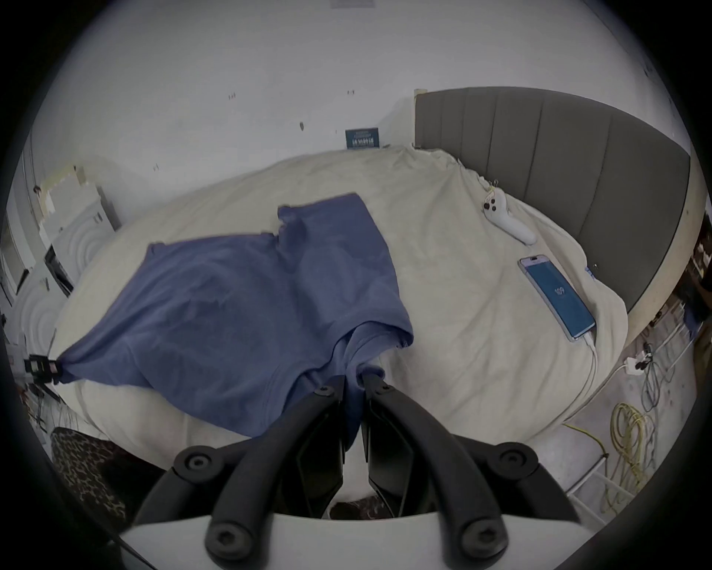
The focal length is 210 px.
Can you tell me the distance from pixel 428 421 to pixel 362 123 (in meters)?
1.231

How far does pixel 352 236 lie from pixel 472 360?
235 millimetres

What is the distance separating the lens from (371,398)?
0.078 meters

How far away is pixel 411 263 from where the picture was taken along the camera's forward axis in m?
0.283

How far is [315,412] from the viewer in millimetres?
69

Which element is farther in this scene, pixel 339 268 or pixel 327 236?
pixel 327 236

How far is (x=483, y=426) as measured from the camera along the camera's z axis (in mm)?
141

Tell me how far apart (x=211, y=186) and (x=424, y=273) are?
1.160 m

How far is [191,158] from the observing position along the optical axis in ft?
2.705

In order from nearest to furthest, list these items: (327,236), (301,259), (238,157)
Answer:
(301,259) < (327,236) < (238,157)

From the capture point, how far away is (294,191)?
0.516 metres

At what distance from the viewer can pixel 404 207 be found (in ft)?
1.259

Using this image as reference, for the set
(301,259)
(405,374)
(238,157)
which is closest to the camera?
(405,374)

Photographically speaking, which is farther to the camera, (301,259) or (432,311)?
(301,259)

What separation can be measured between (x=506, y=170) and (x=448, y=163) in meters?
0.208

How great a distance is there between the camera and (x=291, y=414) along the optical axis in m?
0.067

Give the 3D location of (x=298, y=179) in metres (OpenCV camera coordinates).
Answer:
(-0.182, -0.336, 0.597)

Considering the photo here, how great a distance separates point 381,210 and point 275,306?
0.858 feet

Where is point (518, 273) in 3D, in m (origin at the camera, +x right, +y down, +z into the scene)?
(0.240, -0.018, 0.251)

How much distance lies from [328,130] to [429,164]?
661 millimetres

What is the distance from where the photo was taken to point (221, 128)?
0.769 metres

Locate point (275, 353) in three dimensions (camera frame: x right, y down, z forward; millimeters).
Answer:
(-84, 70, 202)

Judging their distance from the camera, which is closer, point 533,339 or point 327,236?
point 533,339
